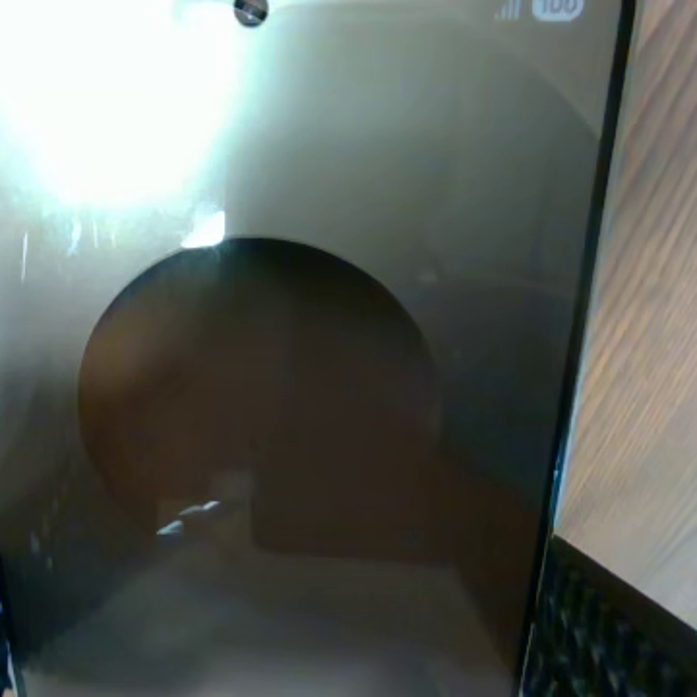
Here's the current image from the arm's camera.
What advance is still needed to bring the fingertips level with the phone (cm)? 0.8
how far should the hand go to the side and up or down to be in front of the phone
I need it in cm. left 0.1; up 5.5
